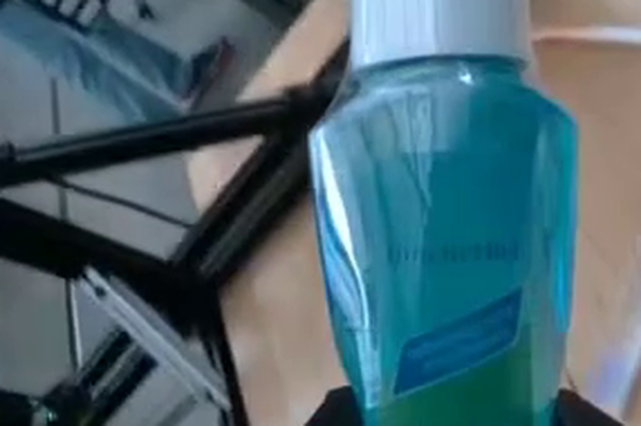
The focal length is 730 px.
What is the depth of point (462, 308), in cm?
8.8
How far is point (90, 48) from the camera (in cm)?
182.3
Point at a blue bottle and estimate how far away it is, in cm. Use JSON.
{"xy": [444, 144], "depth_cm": 8.8}
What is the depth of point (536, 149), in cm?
8.9
